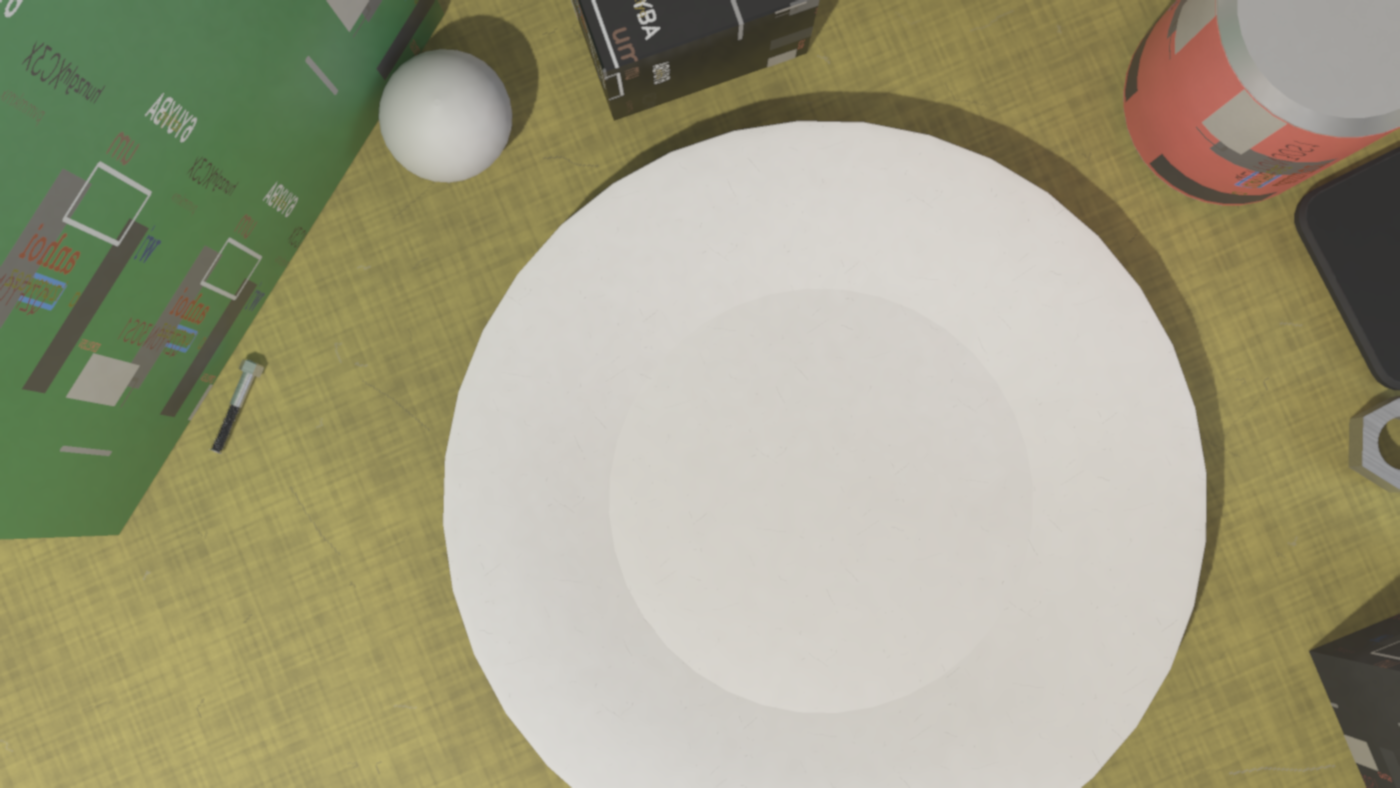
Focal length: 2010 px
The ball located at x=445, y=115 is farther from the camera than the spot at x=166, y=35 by 16.2 centimeters.
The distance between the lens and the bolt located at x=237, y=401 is 61.8 centimeters.
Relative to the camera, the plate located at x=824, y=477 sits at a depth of 61.8 centimeters.
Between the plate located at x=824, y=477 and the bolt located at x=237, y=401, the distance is 18.2 centimeters.
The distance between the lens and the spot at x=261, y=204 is 56.2 centimeters.
